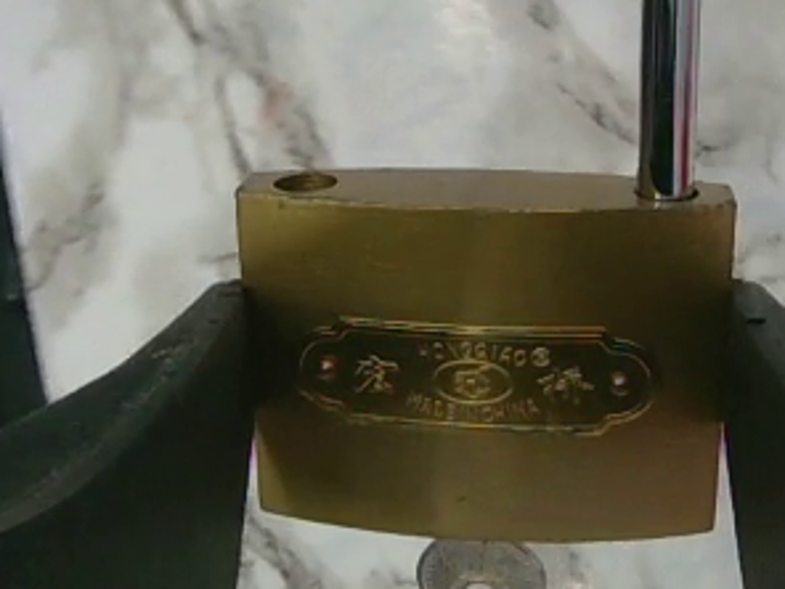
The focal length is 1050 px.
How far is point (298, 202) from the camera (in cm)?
13.6
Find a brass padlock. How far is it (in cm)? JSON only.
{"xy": [494, 346], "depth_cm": 13.6}
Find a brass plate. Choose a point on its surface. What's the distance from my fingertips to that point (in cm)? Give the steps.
Where the fingertips would meet: at (497, 311), depth ≈ 14.9 cm
Brass plate: at (571, 380), depth ≈ 13.7 cm
Ahead = object depth - fingertip depth = 13.7 - 14.9 = -1.2 cm
Right of the fingertips ≈ 1.0 cm
Down from the fingertips ≈ 0.8 cm
Total distance = sqrt(ahead^2 + right^2 + down^2) = sqrt((-1.2)^2 + 1.0^2 + 0.8^2) = 1.8 cm
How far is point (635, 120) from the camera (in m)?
0.27
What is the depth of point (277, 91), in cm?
28.9
